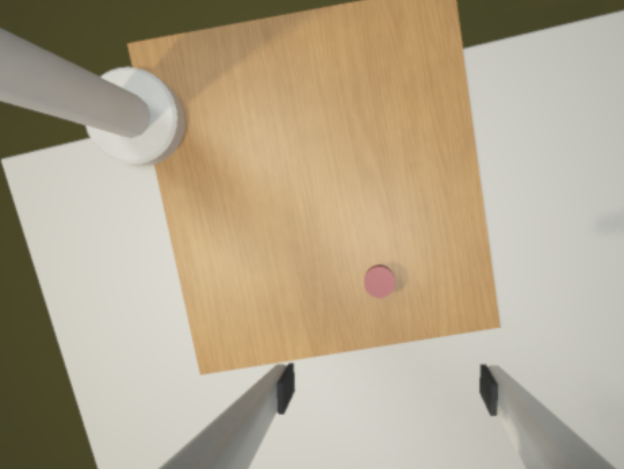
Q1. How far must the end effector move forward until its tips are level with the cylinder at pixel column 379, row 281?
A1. approximately 11.0 inches

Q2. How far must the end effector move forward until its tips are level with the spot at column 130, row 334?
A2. approximately 11.7 inches

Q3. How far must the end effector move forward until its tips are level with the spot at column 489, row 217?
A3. approximately 12.2 inches

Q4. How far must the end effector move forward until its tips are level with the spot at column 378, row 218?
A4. approximately 12.0 inches

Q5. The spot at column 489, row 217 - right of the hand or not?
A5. yes

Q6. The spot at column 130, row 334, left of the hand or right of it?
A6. left

